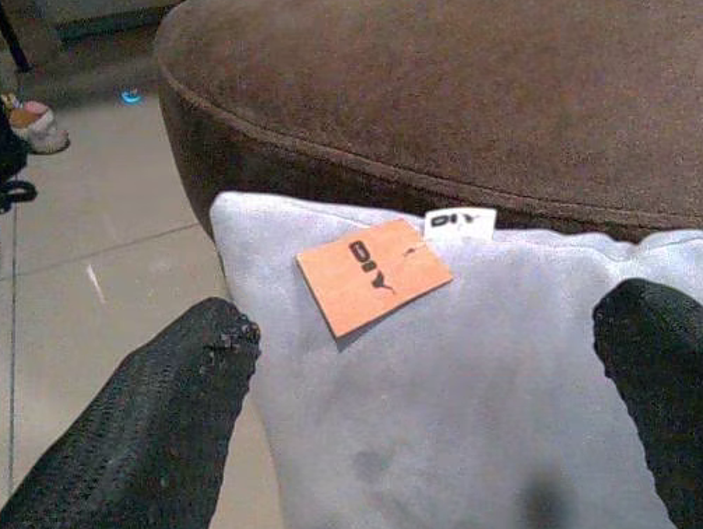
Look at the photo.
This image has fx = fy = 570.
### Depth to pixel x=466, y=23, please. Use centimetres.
Close to 31 cm.

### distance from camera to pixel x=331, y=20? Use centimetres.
Its depth is about 35 cm.

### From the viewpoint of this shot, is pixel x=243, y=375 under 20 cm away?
yes

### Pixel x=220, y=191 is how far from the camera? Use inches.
Pixel x=220, y=191 sits about 16 in away.

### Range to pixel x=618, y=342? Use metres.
About 0.09 m from the camera.

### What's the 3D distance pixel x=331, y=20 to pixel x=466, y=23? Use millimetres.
That's roughly 84 mm.

